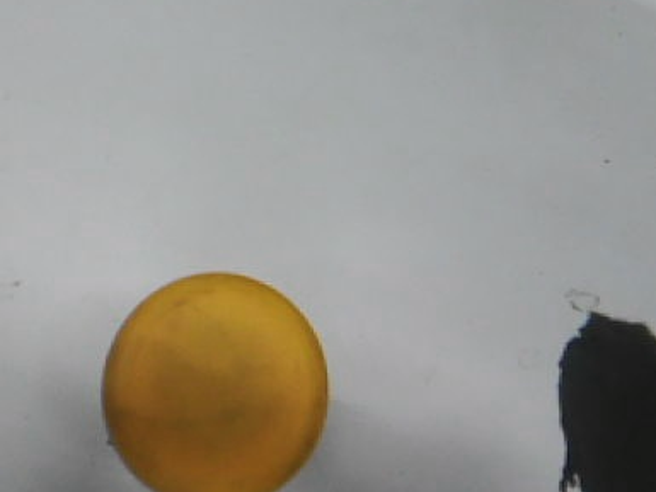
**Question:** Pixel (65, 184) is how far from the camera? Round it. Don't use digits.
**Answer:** twenty-two centimetres

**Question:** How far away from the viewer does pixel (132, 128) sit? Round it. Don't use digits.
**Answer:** twenty-three centimetres

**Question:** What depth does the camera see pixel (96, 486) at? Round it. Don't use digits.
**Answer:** twenty centimetres

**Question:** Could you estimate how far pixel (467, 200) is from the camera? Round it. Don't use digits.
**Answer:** twenty-four centimetres

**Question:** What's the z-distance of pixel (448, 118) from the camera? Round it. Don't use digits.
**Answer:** twenty-five centimetres

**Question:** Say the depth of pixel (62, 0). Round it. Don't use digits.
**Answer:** twenty-four centimetres

